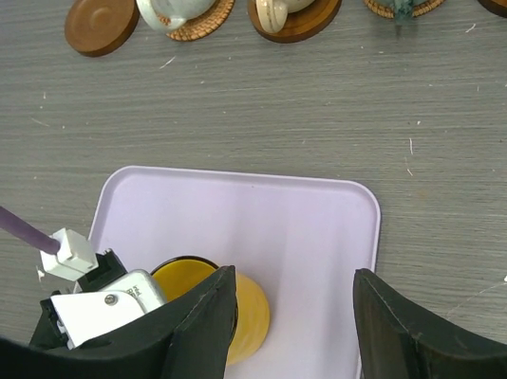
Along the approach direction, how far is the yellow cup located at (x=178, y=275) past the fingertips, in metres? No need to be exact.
around 0.08 m
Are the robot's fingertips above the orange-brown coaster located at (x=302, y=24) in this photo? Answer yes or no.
no
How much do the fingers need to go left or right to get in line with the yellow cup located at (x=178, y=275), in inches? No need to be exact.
4 in left
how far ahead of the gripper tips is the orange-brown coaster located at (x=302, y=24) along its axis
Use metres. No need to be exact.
around 0.35 m
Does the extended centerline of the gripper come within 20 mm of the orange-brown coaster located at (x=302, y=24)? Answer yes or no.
no
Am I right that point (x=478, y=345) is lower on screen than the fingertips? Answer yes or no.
yes
